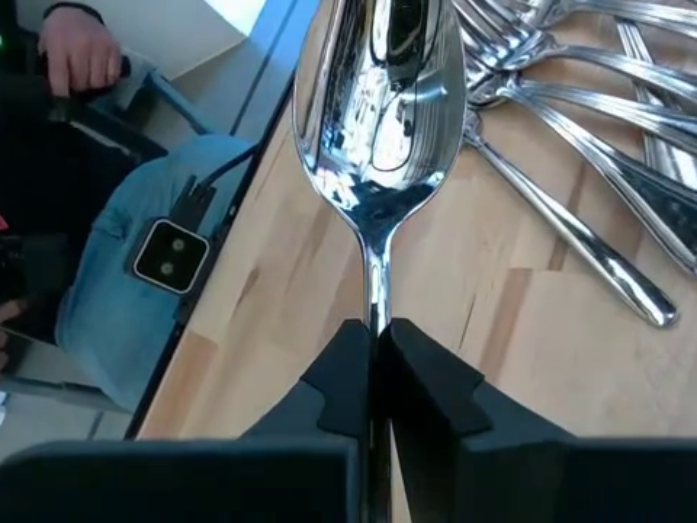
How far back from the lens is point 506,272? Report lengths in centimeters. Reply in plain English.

In camera coordinates, point 506,272 has a depth of 18.3 cm.

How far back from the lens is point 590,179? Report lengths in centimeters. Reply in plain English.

In camera coordinates, point 590,179 has a depth of 17.6 cm.

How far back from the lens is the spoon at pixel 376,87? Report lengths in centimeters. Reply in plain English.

In camera coordinates, the spoon at pixel 376,87 has a depth of 10.3 cm.

